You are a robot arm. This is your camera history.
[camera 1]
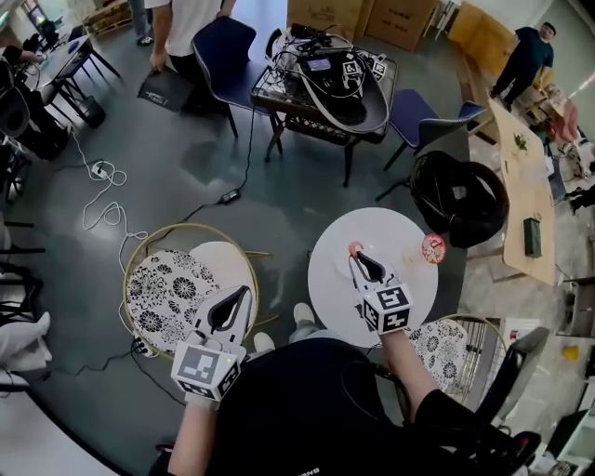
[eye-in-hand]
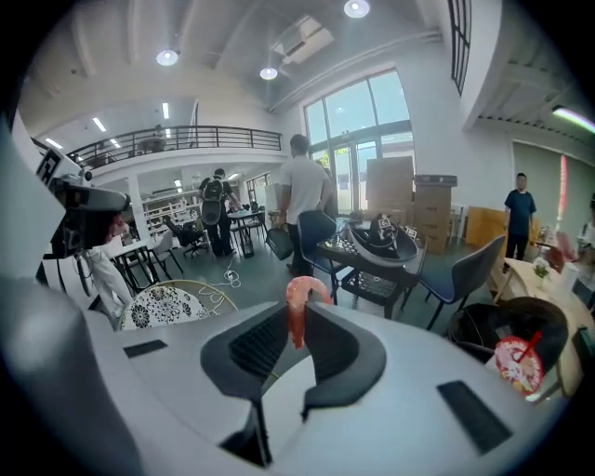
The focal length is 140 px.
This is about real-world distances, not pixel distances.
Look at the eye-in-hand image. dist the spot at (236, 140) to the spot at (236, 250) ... 3.98 m
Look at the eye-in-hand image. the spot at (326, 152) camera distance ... 4.41 m
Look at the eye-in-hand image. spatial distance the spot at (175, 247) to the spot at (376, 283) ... 4.74 m
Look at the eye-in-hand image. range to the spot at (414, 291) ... 1.15 m
